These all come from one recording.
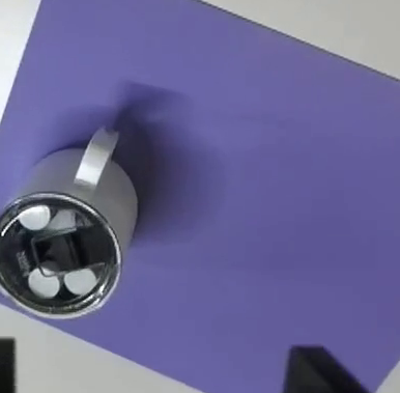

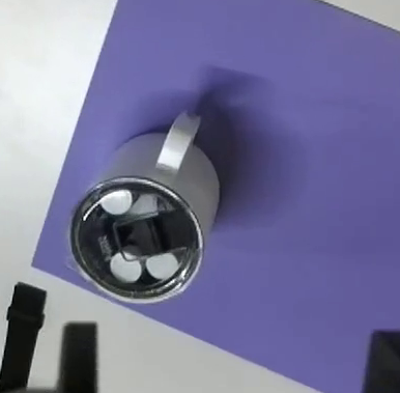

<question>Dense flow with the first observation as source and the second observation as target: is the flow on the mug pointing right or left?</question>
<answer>Right</answer>
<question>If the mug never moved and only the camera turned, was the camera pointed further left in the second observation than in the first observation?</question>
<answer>Yes</answer>
